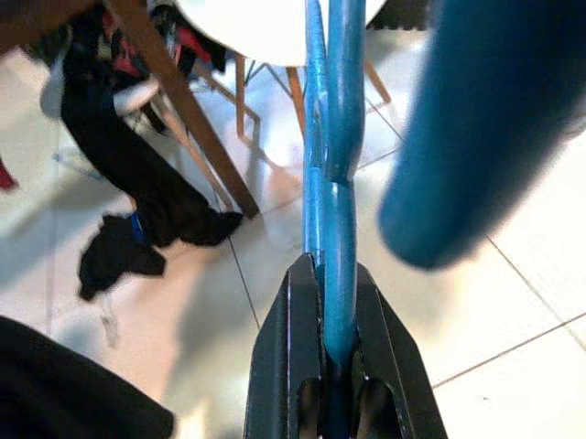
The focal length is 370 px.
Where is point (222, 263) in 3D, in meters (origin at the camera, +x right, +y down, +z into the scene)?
(-0.196, 0.145, 1.068)

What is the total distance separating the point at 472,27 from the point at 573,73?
2.0 cm

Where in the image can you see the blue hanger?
(336, 137)

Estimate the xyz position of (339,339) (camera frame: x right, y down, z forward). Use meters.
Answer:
(0.009, 0.023, 0.069)

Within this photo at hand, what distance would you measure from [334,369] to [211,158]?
0.861 m

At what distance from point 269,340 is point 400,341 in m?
0.026

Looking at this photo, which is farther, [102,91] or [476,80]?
[102,91]

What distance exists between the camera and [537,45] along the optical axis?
62 millimetres

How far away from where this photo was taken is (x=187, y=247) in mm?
1136

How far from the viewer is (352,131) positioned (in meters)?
0.068

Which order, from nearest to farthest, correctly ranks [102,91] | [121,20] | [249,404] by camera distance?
[249,404]
[121,20]
[102,91]

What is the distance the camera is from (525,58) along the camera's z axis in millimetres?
65

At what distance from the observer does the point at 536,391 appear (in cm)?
71.9

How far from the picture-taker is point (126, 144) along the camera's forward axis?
903mm

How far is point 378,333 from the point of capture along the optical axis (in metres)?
0.073

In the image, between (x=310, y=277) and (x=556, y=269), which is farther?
(x=556, y=269)

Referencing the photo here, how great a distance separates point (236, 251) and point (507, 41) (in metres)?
1.031

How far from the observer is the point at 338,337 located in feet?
0.226
